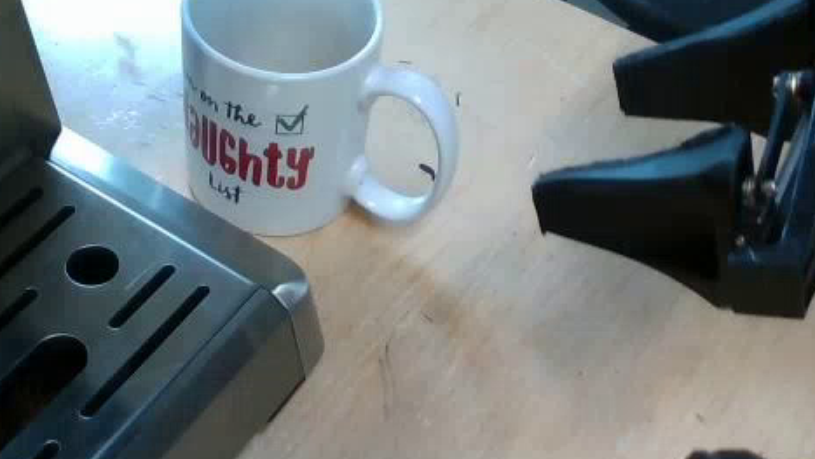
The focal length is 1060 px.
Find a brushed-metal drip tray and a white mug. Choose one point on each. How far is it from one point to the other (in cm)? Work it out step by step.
Brushed-metal drip tray: at (51, 344), depth ~ 36.2 cm
White mug: at (264, 124), depth ~ 41.3 cm
Offset in the image plane ~ 10.9 cm
Depth offset = 41.3 - 36.2 = 5.1 cm
Straight-line distance = sqrt(offset in the image plane**2 + depth offset**2) = sqrt(10.9**2 + 5.1**2) = 12.0 cm
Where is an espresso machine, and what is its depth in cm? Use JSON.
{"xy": [16, 348], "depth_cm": 35.8}
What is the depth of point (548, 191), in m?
0.354
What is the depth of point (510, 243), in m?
0.482
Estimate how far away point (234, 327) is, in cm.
36.9
